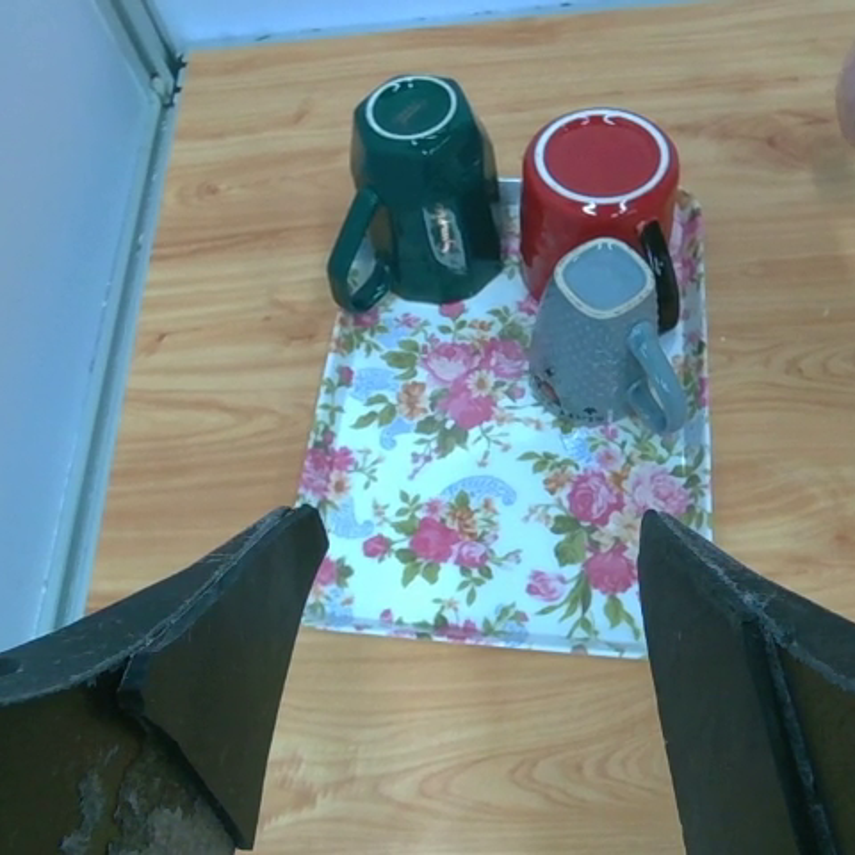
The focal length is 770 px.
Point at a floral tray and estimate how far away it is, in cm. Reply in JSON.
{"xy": [481, 499], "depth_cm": 41.3}
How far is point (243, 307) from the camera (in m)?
0.49
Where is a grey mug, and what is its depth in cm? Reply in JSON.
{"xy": [602, 369], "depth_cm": 38.1}
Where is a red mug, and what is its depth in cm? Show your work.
Position in the image: (602, 155)
Edge pixels: (520, 218), (672, 220)
Apparent size = √((672 - 520)² + (220 - 218)²) = 152 px
Actual size ≈ 8.0 cm
Distance = focal length · actual size / apparent size = 770 · 8.0 / 152 = 40.5 cm
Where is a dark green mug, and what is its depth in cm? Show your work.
Position in the image: (417, 239)
Edge pixels: (405, 75), (416, 299)
Apparent size = √((416 - 405)² + (299 - 75)²) = 224 px
Actual size ≈ 12.3 cm
Distance = focal length · actual size / apparent size = 770 · 12.3 / 224 = 42.3 cm
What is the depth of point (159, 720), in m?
0.08
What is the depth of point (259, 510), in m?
0.42
